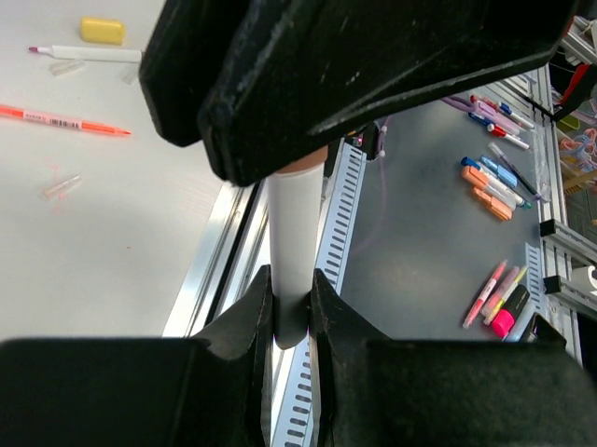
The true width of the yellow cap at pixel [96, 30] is 0.025 m.
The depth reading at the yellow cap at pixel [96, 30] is 0.392 m.
